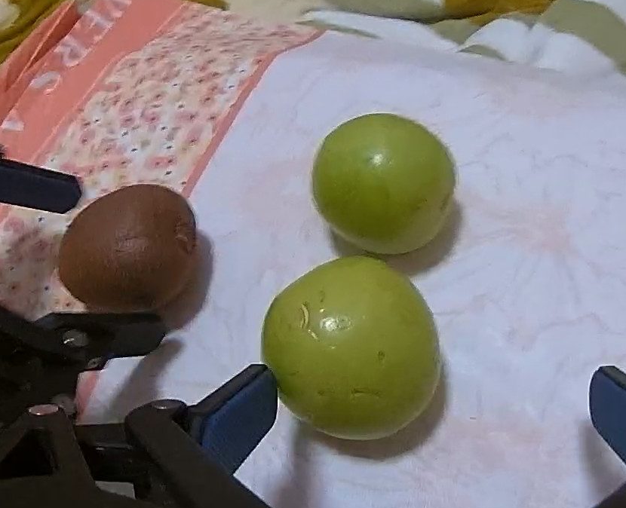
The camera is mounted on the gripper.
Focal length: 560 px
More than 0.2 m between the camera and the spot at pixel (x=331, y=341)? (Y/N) N
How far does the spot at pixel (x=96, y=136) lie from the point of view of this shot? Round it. Approximately 0.30 m
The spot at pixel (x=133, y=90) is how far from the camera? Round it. Approximately 0.32 m
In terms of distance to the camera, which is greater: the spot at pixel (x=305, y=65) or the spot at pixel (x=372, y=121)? The spot at pixel (x=305, y=65)
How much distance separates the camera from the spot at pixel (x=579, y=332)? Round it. Approximately 0.19 m
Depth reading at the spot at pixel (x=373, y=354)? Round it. Approximately 0.15 m
